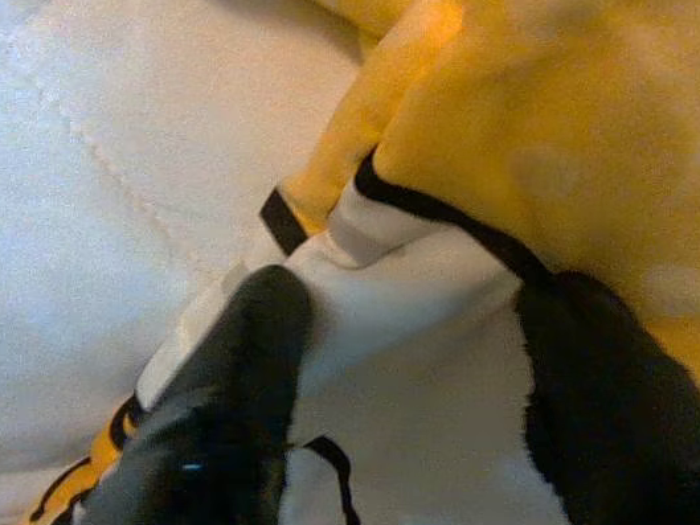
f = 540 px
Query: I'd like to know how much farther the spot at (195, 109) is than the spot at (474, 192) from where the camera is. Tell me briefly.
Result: Estimated 36 millimetres.
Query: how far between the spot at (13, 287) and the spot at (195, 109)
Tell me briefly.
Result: Estimated: 54 millimetres.
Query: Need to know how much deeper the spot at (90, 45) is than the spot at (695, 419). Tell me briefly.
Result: Looks like 47 millimetres.
